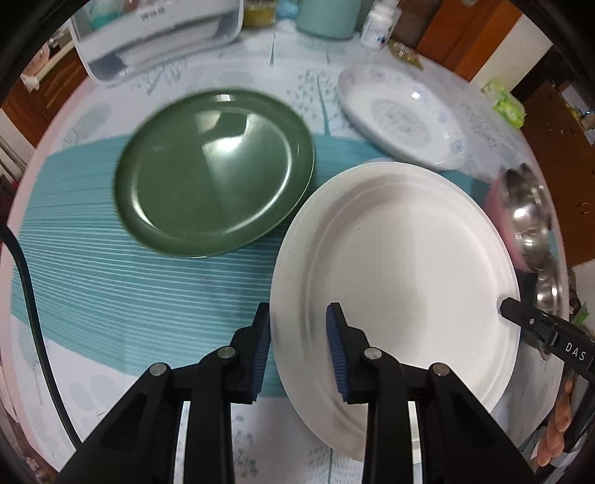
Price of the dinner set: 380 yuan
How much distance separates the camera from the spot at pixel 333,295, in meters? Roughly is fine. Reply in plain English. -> 0.14 m from the camera.
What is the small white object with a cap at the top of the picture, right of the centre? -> It is a small white bottle with a label.
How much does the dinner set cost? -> The dinner set costs 380 yuan.
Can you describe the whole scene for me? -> A table with a pale patterned cover and a teal striped area holds several plates, with metal bowls near its right edge and containers along the far side. Black gripper jaws reach in from the bottom of the view, close to one of the plates. Part of a person's hand shows at the lower right, and brown wooden furniture is visible around the table.
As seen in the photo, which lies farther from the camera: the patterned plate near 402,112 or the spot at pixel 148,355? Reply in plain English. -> Probably the patterned plate near 402,112.
